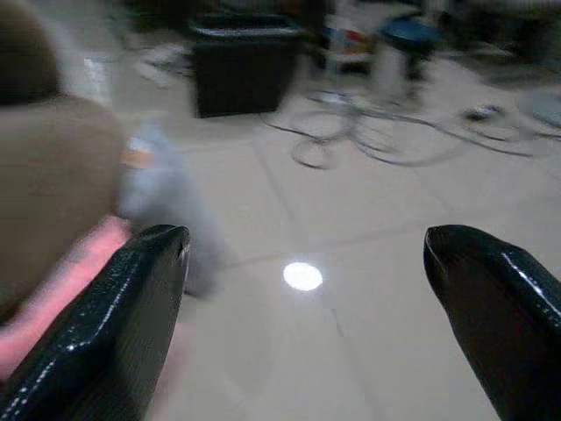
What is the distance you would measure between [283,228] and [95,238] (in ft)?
1.93

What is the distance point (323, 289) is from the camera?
36.74 inches

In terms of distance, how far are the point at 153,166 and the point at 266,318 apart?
1.463 ft

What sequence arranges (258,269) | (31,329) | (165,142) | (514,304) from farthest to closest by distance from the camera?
(258,269)
(165,142)
(31,329)
(514,304)

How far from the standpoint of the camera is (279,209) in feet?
3.71

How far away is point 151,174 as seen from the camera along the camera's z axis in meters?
0.67

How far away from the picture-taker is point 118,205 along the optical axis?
0.67 metres

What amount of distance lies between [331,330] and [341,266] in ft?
0.62

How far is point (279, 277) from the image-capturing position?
3.117 feet

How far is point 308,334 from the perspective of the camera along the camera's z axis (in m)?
0.85

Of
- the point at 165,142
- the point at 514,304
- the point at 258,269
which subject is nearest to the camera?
the point at 514,304

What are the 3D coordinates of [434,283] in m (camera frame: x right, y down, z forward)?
(0.043, 0.021, 0.099)

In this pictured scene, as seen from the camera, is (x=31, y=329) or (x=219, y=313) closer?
(x=31, y=329)

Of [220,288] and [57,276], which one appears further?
[220,288]

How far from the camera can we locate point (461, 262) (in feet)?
0.27

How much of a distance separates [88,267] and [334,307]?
586 millimetres

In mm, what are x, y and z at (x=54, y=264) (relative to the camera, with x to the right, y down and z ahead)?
(-346, 87, 549)

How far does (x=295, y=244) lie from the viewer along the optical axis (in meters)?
1.03

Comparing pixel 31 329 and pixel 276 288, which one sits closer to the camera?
pixel 31 329

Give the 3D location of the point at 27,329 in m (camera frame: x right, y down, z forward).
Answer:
(-0.313, 0.150, 0.444)

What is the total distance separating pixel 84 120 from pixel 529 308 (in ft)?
2.86

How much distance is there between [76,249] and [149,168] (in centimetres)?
19.3

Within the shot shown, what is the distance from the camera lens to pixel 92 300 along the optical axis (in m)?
0.06
